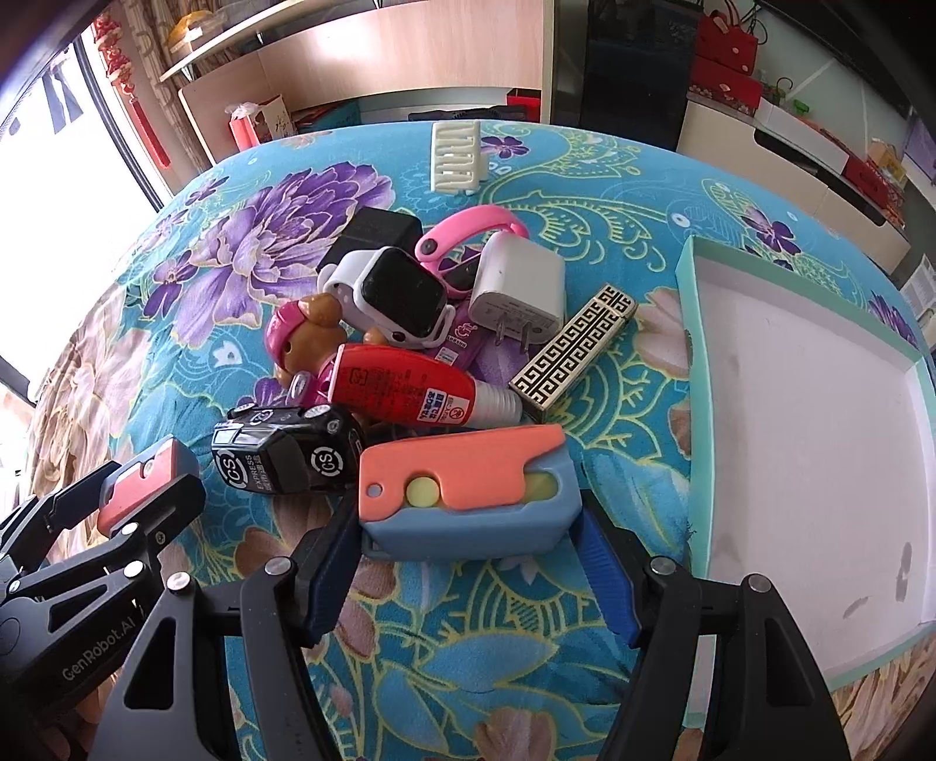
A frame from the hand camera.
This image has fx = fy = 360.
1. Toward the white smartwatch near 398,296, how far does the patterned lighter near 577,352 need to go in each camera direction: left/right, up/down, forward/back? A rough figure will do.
Left: 76 mm, then up: 21 mm, then back: 10 mm
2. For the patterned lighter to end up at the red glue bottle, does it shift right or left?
Left
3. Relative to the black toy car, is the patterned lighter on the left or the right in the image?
Right
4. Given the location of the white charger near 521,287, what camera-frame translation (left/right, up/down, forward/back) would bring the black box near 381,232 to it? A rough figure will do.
Right: 70 mm, then down: 42 mm, then back: 25 mm
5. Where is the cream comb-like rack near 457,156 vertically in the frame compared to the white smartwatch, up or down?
Up
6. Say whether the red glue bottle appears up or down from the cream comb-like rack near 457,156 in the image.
Down
